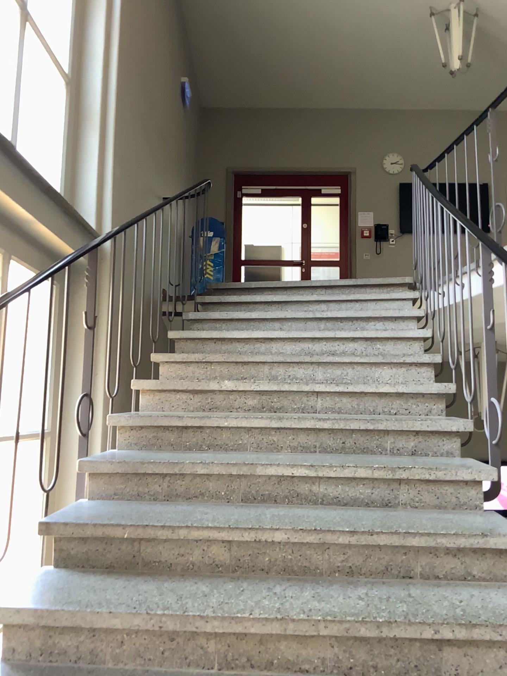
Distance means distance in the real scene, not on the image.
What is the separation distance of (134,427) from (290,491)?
831mm

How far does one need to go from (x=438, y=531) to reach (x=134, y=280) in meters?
2.11

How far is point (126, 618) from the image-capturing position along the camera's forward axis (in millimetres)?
1534

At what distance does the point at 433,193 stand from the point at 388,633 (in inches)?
116

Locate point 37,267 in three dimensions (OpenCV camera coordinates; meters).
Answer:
(-1.04, -0.31, 2.70)

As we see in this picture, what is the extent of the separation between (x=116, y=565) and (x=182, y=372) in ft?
4.57

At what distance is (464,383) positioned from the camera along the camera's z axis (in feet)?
8.31

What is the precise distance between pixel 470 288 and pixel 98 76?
2.56 metres

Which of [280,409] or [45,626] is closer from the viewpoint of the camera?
[45,626]

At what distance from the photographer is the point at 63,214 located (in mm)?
2711

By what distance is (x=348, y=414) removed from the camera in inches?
101

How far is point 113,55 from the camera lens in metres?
3.53

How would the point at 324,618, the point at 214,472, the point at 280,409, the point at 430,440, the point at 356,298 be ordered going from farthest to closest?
the point at 356,298 > the point at 280,409 > the point at 430,440 > the point at 214,472 > the point at 324,618

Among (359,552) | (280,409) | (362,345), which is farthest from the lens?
(362,345)

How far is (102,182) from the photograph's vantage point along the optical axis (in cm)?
344

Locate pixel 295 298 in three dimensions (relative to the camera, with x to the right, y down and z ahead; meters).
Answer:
(0.32, -0.24, 4.16)

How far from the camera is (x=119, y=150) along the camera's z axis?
377 centimetres

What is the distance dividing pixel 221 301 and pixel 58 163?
1530mm

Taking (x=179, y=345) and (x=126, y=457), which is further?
(x=179, y=345)

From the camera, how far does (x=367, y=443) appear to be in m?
2.44

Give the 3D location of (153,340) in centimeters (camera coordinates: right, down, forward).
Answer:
(-73, 7, 416)

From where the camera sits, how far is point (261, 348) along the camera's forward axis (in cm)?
320
